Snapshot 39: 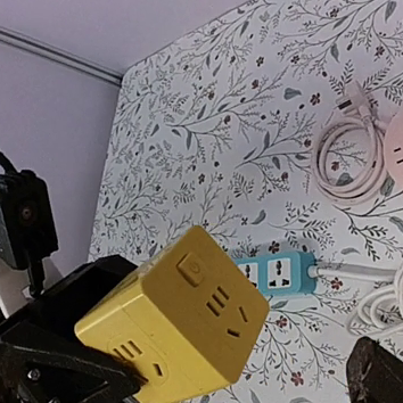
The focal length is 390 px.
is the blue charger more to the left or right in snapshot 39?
right
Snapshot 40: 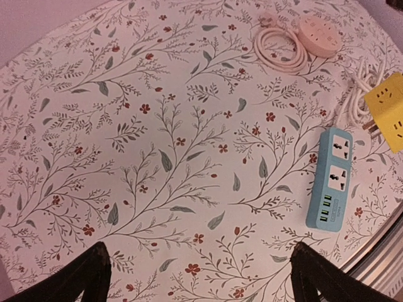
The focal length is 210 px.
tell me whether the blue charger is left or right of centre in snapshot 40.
right
